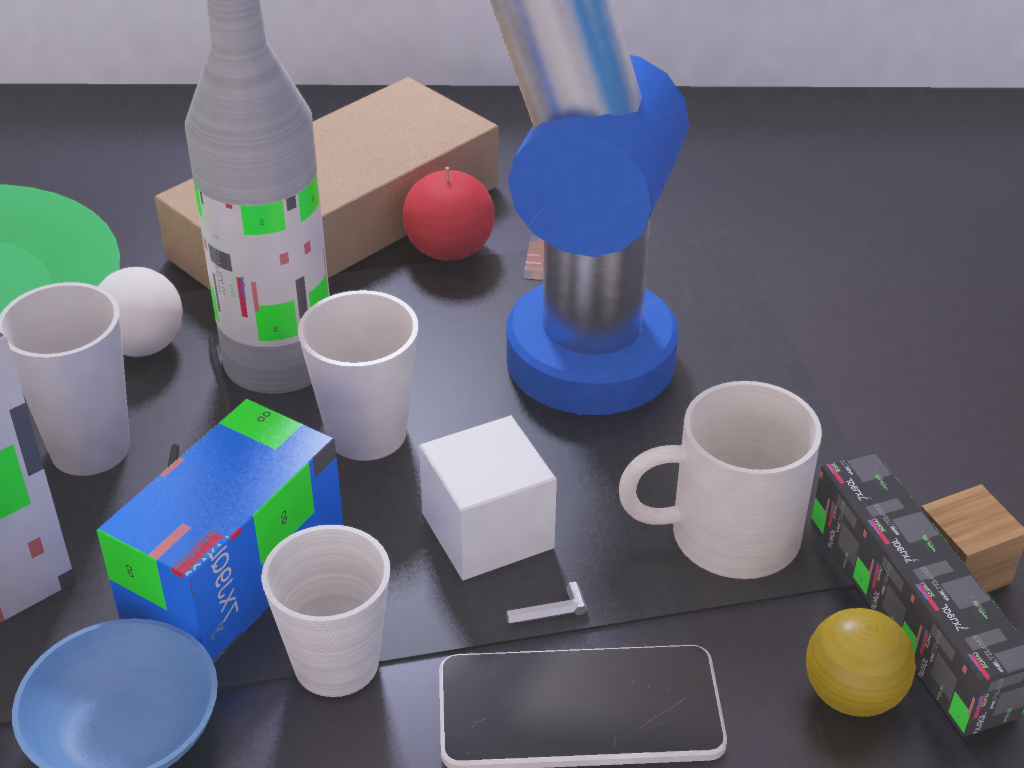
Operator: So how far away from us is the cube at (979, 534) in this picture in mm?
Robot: 847
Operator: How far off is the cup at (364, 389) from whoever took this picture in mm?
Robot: 901
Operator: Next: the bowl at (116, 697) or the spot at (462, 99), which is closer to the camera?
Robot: bowl at (116, 697)
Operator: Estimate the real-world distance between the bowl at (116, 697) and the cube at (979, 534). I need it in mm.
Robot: 485
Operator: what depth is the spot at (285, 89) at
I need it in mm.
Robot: 882
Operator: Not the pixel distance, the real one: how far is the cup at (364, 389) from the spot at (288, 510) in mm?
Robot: 98
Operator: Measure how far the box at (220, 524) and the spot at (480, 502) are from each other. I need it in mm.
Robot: 143
